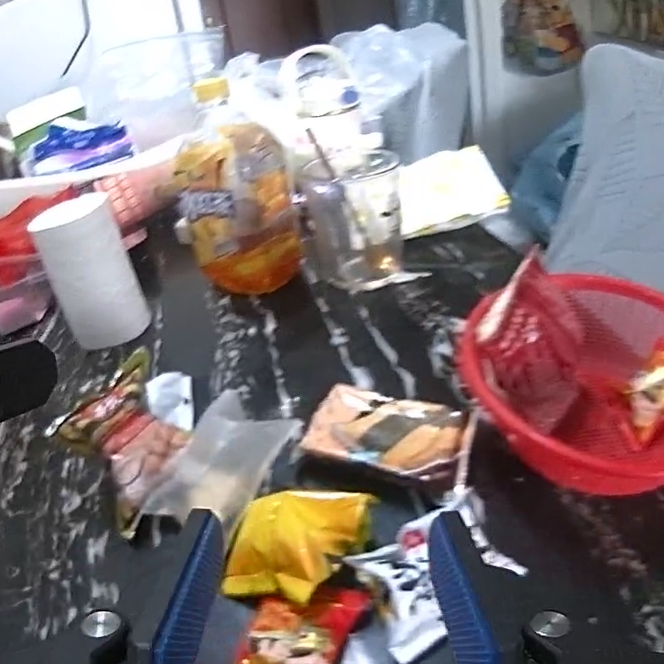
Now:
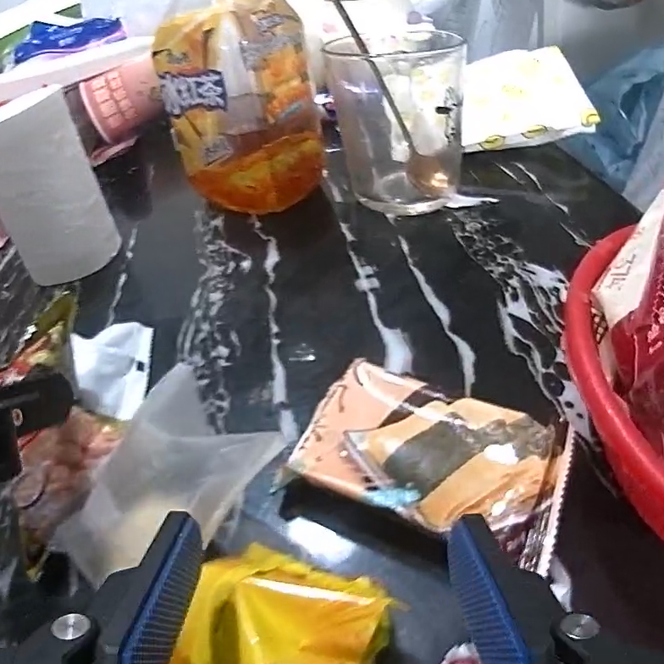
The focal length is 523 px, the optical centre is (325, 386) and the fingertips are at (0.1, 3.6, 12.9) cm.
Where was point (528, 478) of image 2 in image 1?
[445, 439]
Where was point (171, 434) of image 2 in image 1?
[231, 421]
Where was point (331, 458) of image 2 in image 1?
[326, 439]
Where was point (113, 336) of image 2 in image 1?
[164, 381]
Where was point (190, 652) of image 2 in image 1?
[254, 541]
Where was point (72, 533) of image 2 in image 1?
[162, 497]
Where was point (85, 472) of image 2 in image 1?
[169, 459]
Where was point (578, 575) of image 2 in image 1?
[487, 499]
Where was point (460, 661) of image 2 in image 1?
[412, 532]
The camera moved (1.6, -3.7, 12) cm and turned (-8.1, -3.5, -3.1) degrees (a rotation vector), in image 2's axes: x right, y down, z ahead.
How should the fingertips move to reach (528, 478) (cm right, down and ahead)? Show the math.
Same point in image 1: (445, 439)
Lens distortion: large, but it has little effect on this depth
With the camera's turn undone = (445, 439) rotated by (8.1, 3.5, 3.1) degrees = (477, 372)
Parallax in y = 372 - 478 = -106 px
Pixels from centre = 372 - 386 = -14 px
Depth = (focal length * move down - pixels from centre * move ahead) / parallax = (523 * (-3.7) - (-14) * 12) / (-106) = (-1935.1 - (-168)) / (-106) = -1767.1 / (-106) = 16.7 cm
Right of the camera ≈ 6.9 cm
Down from the camera ≈ 3.2 cm
Offset = (right, down, depth) - fingertips = (6.9, 3.2, 16.7) - (0.1, 3.6, 12.9) = (6.8, -0.4, 3.8) cm
If I closed now, would that point be between the fingertips? no
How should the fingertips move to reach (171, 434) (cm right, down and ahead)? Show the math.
Same point in image 1: (231, 421)
Lens distortion: small
With the camera's turn undone = (231, 421) rotated by (8.1, 3.5, 3.1) degrees = (264, 343)
Parallax in x = 264 - 171 = 93 px
Pixels from centre = 264 - 325 = -61 px
Depth = (focal length * move right - pixels from centre * move ahead) / parallax = (523 * 1.6 - (-61) * 12) / 93 = (836.8 - (-732)) / 93 = 1568.8 / 93 = 16.9 cm
Right of the camera = (x - centre x) * depth / focal length = (171 - 325) * 16.9 / 523 = -5.0 cm
Down from the camera = (y - centre y) * depth / focal length = (434 - 386) * 16.9 / 523 = 1.6 cm
Offset = (right, down, depth) - fingertips = (-5.0, 1.6, 16.9) - (0.1, 3.6, 12.9) = (-5.1, -2.0, 4.0) cm
If I closed now, would that point be between the fingertips? no
